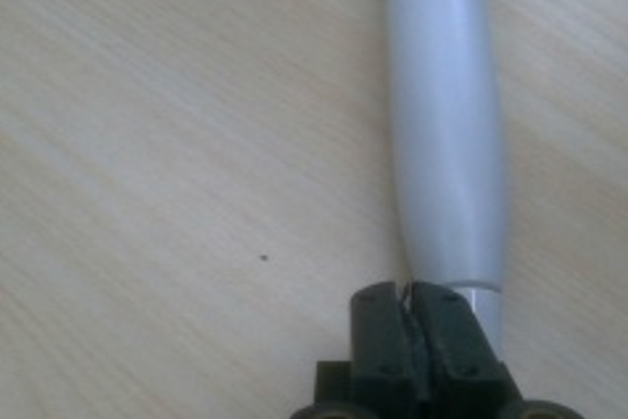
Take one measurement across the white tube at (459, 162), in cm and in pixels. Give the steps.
Actual span ~ 2.6 cm
Edges: (394, 165), (505, 160)
Span in pixels = sqrt((505 - 394)**2 + (165 - 160)**2) = 111 px
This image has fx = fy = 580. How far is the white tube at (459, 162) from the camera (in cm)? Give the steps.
Distance = focal length * actual span / span in pixels = 580 * 2.6 / 111 = 13.6 cm
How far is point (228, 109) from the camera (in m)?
0.146
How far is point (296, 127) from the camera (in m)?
0.145
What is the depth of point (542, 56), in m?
0.159
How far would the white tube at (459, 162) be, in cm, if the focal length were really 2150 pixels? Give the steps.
Distance = focal length * actual span / span in pixels = 2150 * 2.6 / 111 = 50.4 cm
